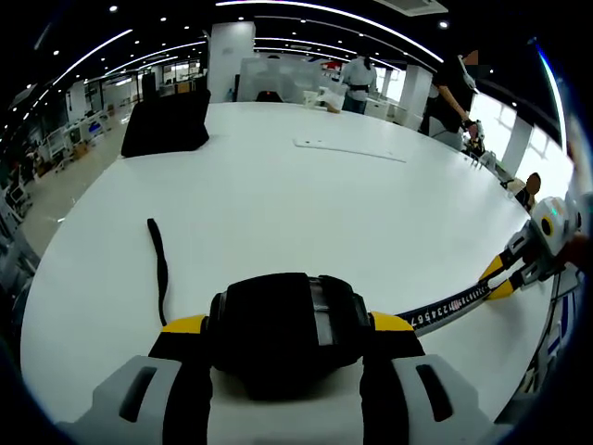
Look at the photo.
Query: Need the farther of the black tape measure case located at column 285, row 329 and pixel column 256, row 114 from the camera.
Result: Pixel column 256, row 114.
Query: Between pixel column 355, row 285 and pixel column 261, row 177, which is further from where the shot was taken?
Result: Pixel column 261, row 177 sits farther back.
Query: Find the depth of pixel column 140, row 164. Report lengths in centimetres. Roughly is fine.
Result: Maybe 32 cm.
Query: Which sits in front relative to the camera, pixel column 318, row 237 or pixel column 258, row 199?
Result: Pixel column 318, row 237 is closer to the camera.
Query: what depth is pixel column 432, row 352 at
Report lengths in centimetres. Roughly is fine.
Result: Depth: 13 cm.
